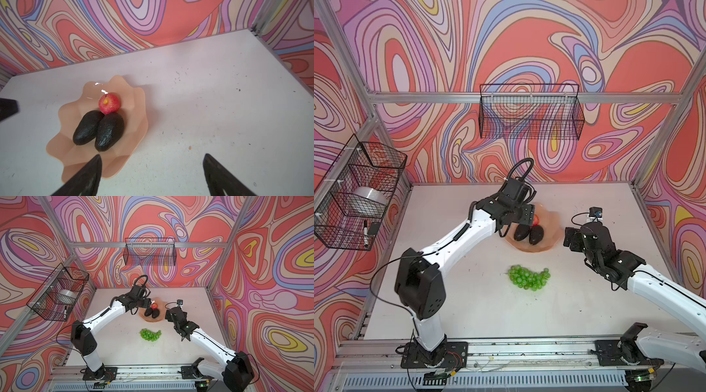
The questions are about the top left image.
Input: Tell me the sideways distance I'd have to cover to line up with the peach fruit bowl at [135, 105].
Output: left by 4.2 cm
Input: Robot, how far forward along the gripper's pointing direction is the small red fruit at [109, 103] from your fingertips?
Output: 20.8 cm
Input: Would the gripper still be short of the peach fruit bowl at [135, 105] after advancing 10 cm in the direction it points? Answer yes or no.
Output: yes
Input: Looking at the gripper, is the small red fruit at [109, 103] off to its left or its right?
Output: left
